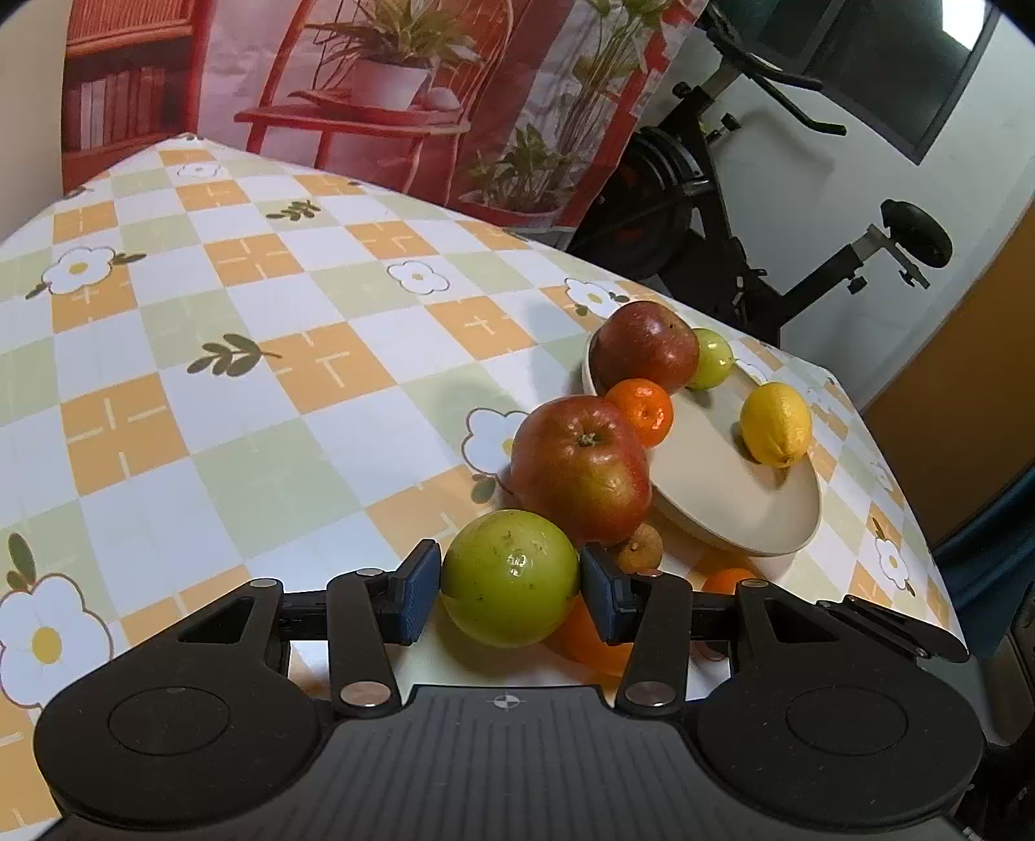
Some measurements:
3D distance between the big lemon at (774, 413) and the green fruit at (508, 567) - 0.244 metres.
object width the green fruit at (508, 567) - 0.042 metres.
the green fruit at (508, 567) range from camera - 0.136 metres.
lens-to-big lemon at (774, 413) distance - 0.291 metres.
